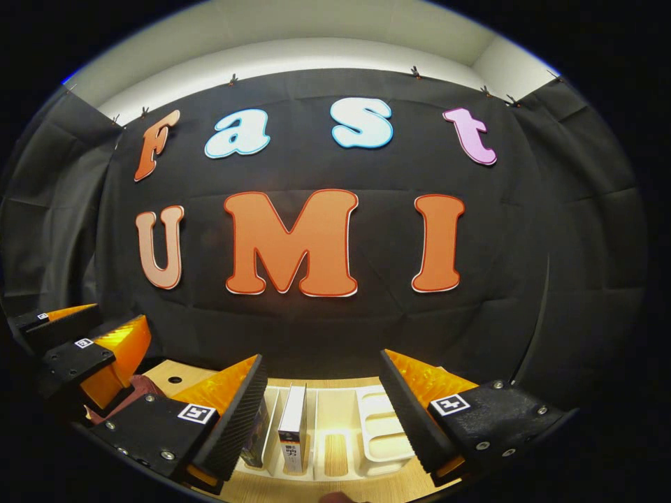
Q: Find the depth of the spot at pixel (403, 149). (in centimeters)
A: 55.8 centimeters or so.
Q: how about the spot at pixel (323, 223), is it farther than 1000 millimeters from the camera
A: No
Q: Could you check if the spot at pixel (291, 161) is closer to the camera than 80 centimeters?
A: Yes
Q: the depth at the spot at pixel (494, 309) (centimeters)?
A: I'd estimate 61.7 centimeters.
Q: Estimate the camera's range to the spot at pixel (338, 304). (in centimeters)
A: Its depth is about 58.7 centimeters.
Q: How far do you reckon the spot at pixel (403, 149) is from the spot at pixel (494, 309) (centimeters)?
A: I get 66.3 centimeters.
